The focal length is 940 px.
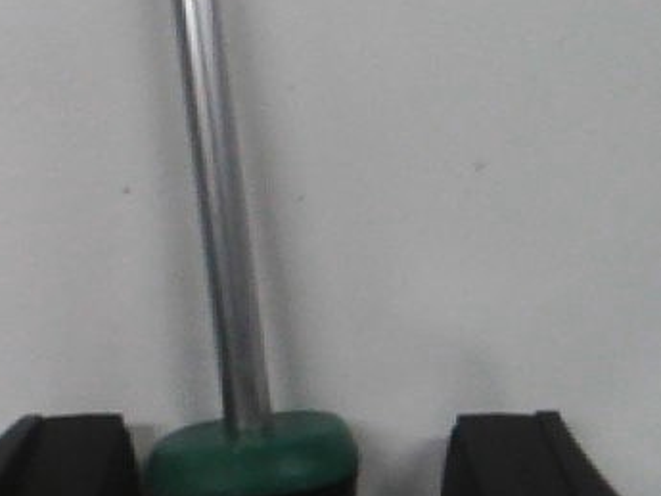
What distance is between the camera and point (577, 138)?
0.128m

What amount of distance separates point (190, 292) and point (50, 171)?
2.5 cm

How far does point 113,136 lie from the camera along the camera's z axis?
0.408 feet

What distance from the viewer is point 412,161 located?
12.7 cm

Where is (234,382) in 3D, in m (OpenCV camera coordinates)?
(-0.012, 0.016, 0.115)

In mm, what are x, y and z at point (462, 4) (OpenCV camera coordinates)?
(17, -32, 126)

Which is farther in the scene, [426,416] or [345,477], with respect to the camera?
[426,416]

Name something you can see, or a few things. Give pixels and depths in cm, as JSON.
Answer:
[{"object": "white table", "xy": [614, 112], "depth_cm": 12.8}]

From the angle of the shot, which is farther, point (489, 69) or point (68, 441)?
point (489, 69)

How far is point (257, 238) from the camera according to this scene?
126 millimetres

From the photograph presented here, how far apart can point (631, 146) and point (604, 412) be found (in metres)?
0.036

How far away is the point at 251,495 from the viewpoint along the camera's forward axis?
104 millimetres

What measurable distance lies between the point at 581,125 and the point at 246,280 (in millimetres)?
50

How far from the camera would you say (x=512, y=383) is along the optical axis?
0.130 metres

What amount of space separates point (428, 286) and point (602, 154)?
2.9 cm

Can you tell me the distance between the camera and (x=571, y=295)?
0.130m

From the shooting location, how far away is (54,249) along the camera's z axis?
12.5 cm
